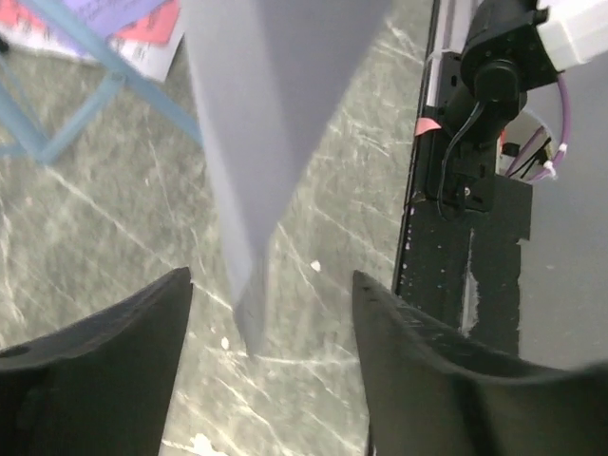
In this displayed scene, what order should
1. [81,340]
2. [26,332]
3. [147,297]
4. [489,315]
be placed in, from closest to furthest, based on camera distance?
[81,340], [147,297], [26,332], [489,315]

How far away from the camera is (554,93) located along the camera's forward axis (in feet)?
1.633

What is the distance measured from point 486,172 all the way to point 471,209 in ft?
0.150

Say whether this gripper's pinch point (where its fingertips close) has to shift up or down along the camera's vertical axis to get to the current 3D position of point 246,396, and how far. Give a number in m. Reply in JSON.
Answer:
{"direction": "down", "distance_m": 0.120}

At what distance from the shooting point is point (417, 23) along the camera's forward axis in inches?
20.43

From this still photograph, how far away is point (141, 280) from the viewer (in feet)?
1.169

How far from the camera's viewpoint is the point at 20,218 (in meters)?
0.363

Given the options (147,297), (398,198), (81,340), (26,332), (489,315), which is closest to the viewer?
(81,340)

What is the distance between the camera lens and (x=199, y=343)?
0.344m

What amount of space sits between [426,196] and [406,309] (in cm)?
33.5

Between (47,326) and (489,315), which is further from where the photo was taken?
(489,315)

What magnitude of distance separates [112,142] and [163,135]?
51 mm

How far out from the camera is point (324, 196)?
1.347 ft

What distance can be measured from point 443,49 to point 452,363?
1.678 ft

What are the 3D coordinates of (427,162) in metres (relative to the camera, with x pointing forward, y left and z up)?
(0.434, -0.129, 0.068)

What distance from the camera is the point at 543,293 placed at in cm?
39.9

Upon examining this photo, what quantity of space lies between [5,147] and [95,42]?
217mm

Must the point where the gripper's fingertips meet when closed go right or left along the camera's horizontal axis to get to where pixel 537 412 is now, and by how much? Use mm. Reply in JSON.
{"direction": "right", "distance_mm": 38}

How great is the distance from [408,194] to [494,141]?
4.16 inches

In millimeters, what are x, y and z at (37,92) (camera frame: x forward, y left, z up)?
(413, 278, 141)

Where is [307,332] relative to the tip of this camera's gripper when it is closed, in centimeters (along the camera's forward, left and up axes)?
(21.0, -1.5, -7.3)

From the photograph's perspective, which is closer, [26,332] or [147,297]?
[147,297]

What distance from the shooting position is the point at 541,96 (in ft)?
1.622

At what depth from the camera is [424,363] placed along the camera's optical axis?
7.3 cm

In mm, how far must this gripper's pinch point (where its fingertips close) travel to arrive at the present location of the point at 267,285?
226

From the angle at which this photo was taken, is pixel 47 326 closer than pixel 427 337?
No

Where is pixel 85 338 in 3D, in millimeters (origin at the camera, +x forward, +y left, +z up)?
(81, 45, -23)
